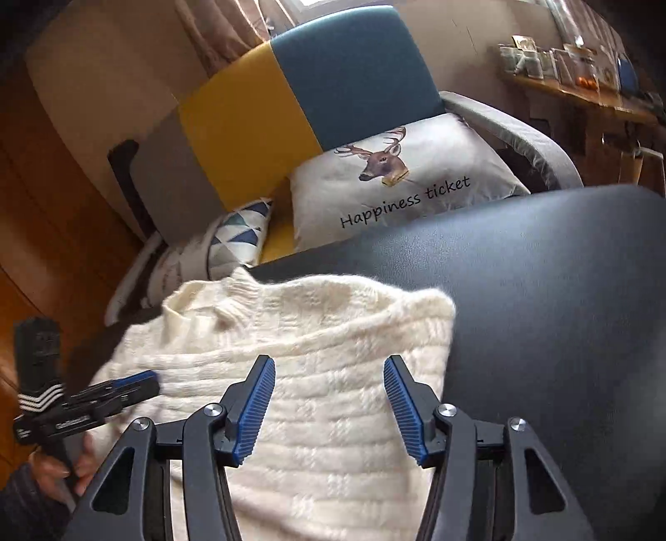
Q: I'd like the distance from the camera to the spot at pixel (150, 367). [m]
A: 0.228 m
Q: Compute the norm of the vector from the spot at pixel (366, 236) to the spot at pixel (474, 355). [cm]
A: 16.2 cm
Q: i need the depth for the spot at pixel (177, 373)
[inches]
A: 8.2 in
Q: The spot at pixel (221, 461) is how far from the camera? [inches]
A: 2.1 in
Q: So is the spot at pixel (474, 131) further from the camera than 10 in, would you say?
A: Yes
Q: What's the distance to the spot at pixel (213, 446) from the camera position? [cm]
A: 5.5 cm
